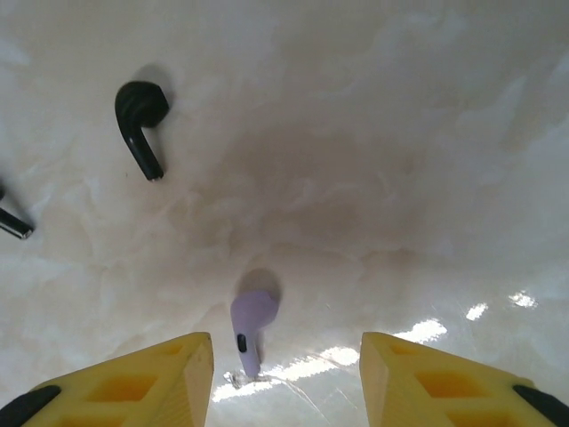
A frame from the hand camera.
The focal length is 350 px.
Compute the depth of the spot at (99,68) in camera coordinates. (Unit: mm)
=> roughly 123 mm
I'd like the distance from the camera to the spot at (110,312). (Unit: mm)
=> roughly 137 mm
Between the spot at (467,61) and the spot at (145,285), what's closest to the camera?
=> the spot at (467,61)
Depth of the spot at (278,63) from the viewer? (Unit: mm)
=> roughly 113 mm
